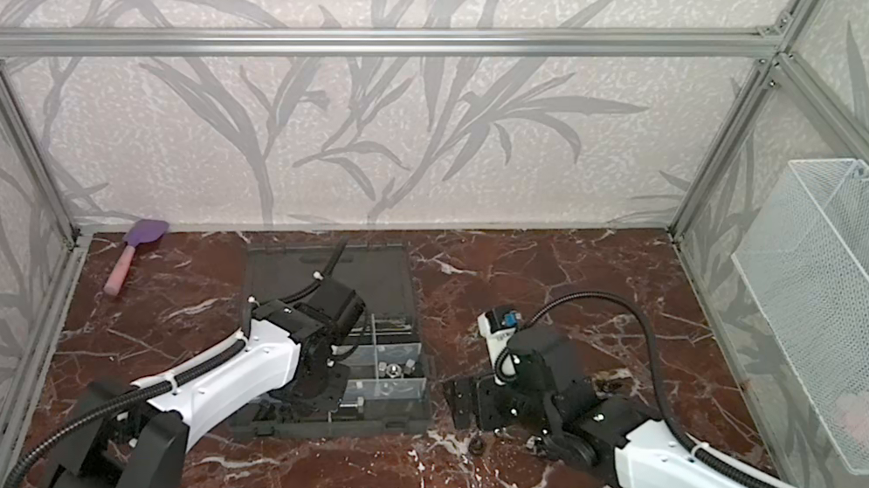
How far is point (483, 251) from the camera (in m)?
1.215
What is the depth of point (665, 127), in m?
1.121
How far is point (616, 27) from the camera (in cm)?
97.8
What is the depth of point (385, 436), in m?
0.960
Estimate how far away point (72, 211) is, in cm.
123.7
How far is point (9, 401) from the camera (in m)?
1.058
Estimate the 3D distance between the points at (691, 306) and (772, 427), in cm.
23.1
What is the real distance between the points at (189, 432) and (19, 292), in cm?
77.6
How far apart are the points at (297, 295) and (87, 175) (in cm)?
63.1
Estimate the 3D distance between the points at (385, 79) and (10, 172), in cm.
64.9
